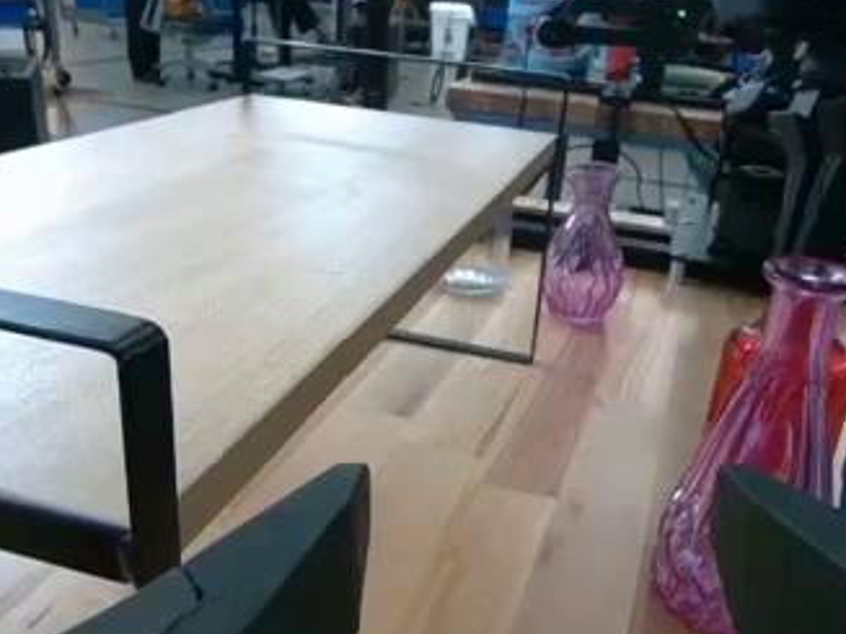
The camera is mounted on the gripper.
how far r the fingers from the pink vase at (x=767, y=436)
No need to be exact.
Answer:
It's 0.21 meters.
